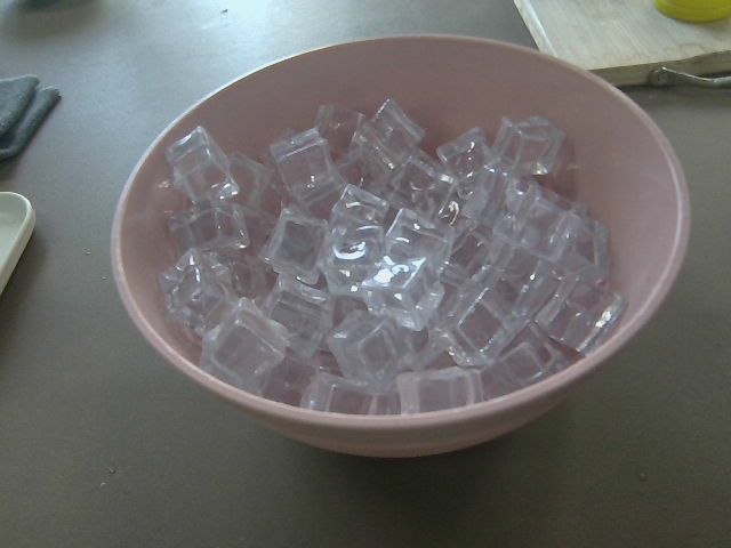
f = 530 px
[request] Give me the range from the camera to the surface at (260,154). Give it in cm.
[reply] It's 25.4 cm away.
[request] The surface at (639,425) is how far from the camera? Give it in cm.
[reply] It's roughly 22.3 cm from the lens.
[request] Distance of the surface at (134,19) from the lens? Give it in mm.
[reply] I'd estimate 535 mm.
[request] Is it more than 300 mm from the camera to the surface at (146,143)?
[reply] Yes
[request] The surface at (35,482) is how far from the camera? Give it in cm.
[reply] 23.4 cm from the camera.
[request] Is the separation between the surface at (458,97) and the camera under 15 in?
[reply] Yes
